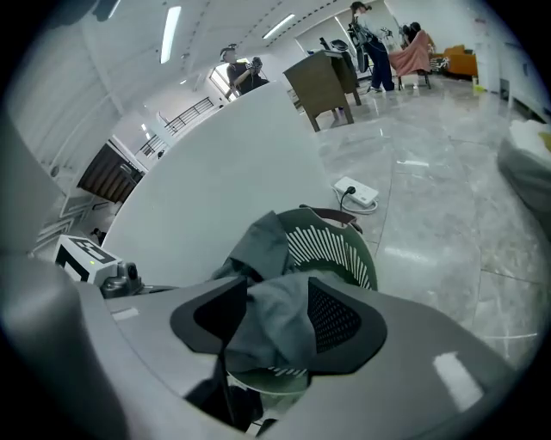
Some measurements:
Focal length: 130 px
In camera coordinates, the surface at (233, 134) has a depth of 10.6 inches.
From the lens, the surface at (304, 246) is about 15.0 inches away.
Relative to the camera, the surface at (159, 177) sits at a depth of 7.6 inches.
